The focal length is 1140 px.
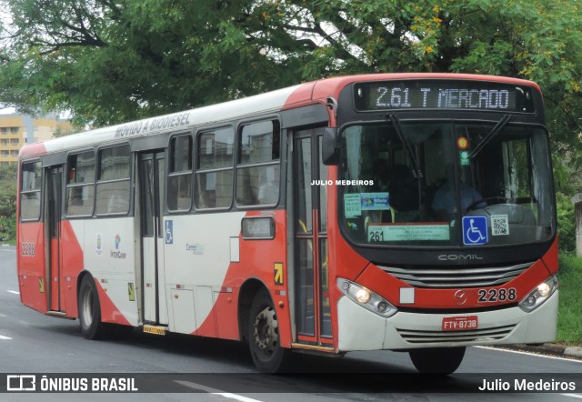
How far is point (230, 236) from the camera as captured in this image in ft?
44.3

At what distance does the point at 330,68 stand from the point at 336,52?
308 millimetres

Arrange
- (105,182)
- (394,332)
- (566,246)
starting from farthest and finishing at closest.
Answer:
(566,246)
(105,182)
(394,332)

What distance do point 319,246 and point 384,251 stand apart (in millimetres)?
895

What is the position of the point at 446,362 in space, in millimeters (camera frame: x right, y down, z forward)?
(1744, 1815, 12859)

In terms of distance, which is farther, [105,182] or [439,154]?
[105,182]

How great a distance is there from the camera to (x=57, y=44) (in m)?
24.4

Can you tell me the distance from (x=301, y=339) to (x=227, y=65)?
10.7 m

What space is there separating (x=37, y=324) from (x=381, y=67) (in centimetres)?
780

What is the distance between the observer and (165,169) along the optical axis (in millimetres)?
15227

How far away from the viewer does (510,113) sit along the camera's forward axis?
11.7 meters

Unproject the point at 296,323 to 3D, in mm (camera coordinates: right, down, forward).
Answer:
(52, 1284, 12000)

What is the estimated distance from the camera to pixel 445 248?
1092cm

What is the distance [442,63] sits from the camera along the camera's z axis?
1997cm

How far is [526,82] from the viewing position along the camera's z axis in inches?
470

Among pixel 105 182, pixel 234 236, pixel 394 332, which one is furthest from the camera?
pixel 105 182

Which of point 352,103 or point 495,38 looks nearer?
point 352,103

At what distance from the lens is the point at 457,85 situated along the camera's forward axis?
37.8ft

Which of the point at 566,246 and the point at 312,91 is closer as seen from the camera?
the point at 312,91

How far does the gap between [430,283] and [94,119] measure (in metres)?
18.0

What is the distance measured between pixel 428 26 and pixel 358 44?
1.80 metres

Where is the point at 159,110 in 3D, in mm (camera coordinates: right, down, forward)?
(-2746, -1891, 23891)

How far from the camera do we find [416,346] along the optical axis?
430 inches
